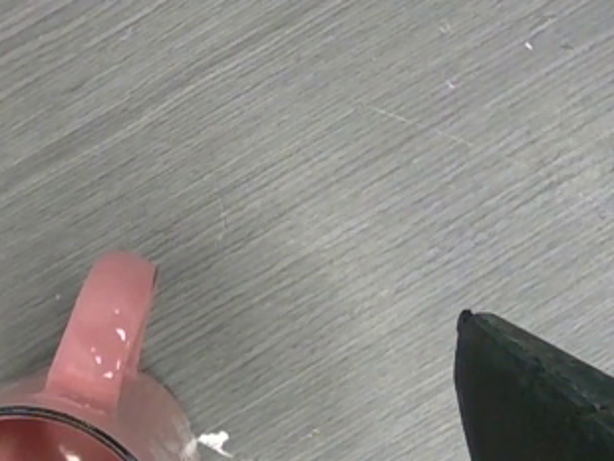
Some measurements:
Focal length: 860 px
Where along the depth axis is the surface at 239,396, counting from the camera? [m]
0.333 meters

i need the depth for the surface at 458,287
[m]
0.341 meters

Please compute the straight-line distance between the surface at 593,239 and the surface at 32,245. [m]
0.218 meters

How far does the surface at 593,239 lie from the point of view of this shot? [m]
0.345 meters

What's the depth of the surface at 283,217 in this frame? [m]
0.336 meters

